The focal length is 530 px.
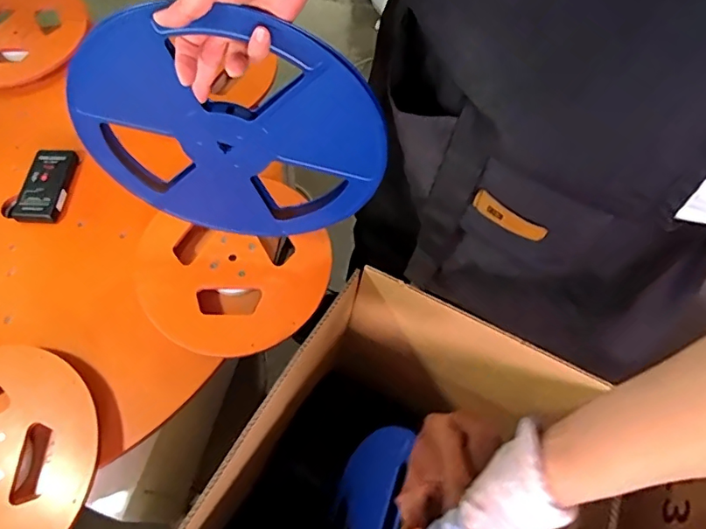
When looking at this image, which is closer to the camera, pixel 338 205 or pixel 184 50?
pixel 184 50

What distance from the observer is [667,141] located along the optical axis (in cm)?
23.1

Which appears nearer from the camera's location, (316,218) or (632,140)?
(632,140)

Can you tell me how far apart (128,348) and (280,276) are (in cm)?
23.0

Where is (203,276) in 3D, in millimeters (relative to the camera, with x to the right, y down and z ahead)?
(-208, 16, 717)

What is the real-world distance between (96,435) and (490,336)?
0.513m

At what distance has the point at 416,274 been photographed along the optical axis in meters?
0.617

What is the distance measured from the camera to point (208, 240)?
73.9 cm

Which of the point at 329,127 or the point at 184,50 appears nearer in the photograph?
the point at 184,50

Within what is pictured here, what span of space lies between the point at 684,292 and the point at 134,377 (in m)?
0.622

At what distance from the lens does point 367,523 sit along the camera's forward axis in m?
0.598

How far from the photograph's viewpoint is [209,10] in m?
0.389

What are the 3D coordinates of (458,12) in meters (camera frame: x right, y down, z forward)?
(0.055, -0.133, 0.277)

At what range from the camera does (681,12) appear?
19.7 cm

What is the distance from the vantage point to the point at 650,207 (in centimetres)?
27.1

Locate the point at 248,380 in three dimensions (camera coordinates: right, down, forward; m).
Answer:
(-0.235, 0.251, 1.170)

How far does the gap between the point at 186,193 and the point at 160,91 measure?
0.499ft

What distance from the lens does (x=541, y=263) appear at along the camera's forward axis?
463 millimetres

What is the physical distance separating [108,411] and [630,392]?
57.3cm

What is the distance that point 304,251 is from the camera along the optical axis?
73.7 cm

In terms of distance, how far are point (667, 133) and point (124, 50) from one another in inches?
16.02

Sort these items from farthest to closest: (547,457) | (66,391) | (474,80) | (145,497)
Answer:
1. (145,497)
2. (66,391)
3. (547,457)
4. (474,80)

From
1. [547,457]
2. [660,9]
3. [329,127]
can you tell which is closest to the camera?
[660,9]
